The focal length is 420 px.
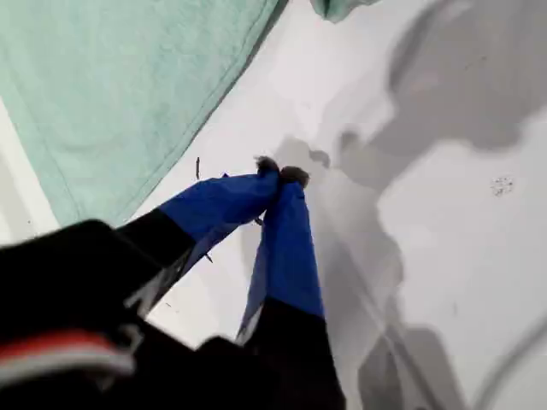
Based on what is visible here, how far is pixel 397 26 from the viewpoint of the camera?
6.27 inches

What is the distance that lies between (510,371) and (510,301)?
0.027m

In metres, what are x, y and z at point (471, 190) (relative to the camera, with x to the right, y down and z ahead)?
(0.073, -0.006, 0.153)

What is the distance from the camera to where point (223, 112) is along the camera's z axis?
0.677 ft

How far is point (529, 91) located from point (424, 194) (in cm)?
4.8

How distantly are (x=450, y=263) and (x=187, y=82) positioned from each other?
150 millimetres

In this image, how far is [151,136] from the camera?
9.21 inches

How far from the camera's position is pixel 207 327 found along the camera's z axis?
0.760 feet

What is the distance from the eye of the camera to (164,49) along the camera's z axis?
22.0 centimetres

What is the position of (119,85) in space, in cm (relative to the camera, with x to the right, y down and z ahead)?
(-8.7, -6.9, 24.2)

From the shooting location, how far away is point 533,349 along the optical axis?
0.149m

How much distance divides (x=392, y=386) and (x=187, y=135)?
154 millimetres

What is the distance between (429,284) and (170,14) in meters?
0.178

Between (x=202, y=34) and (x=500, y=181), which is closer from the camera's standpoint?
(x=500, y=181)

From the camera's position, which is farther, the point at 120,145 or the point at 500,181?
the point at 120,145

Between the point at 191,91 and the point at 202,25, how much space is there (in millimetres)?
32

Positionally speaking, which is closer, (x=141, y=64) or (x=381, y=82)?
(x=381, y=82)

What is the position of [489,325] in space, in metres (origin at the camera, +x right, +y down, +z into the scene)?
(0.081, 0.044, 0.156)

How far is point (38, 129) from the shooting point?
0.290 meters

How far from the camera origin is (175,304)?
0.242 metres

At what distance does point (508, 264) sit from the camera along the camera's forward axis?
0.150m
